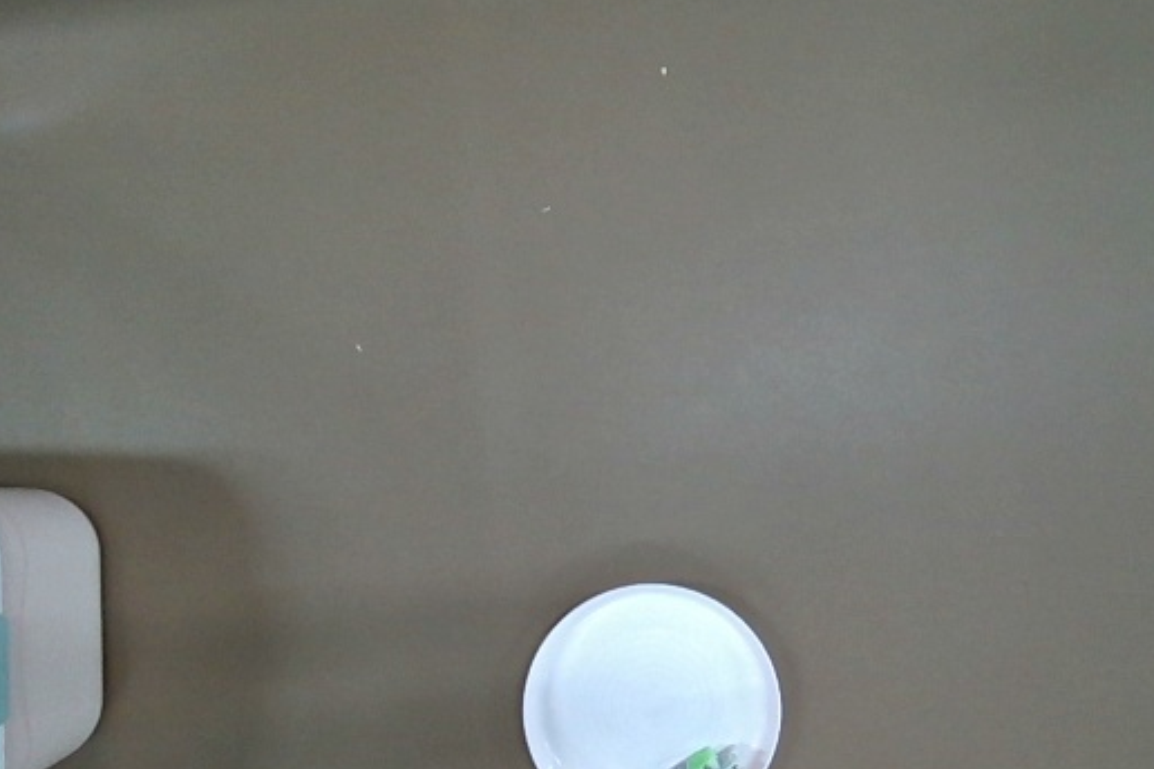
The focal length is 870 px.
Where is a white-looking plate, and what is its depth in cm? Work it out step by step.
Location: (651, 673)
Edge pixels: (524, 710), (779, 710)
Size in pixels = 779 - 524 = 255 px
True size ~ 18.4 cm
Depth = focal length * true size / size in pixels = 870 * 18.4 / 255 = 62.8 cm
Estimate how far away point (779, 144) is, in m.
0.614
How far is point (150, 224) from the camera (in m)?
0.617
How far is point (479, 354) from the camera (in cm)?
62.2
